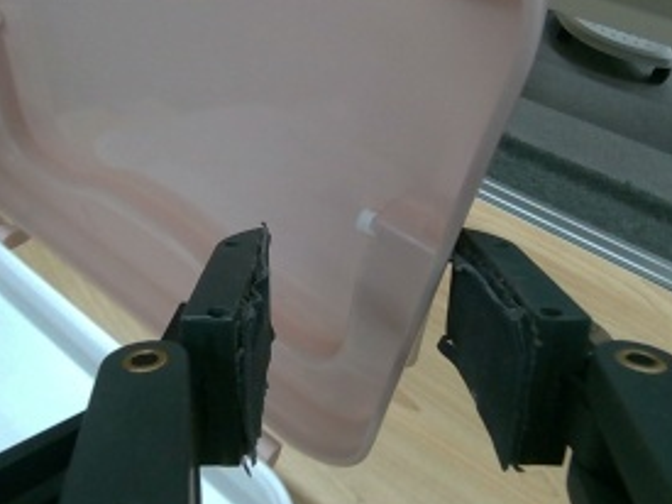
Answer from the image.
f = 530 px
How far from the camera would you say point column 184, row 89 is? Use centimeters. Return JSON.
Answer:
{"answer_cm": 18.0}
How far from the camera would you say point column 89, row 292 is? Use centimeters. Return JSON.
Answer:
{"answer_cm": 35.6}
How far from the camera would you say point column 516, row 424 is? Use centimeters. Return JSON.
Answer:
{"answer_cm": 7.8}
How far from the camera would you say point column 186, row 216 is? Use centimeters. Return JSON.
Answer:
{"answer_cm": 20.3}
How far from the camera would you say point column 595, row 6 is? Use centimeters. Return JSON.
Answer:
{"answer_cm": 126.6}
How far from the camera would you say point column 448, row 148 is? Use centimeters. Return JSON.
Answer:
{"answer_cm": 11.1}
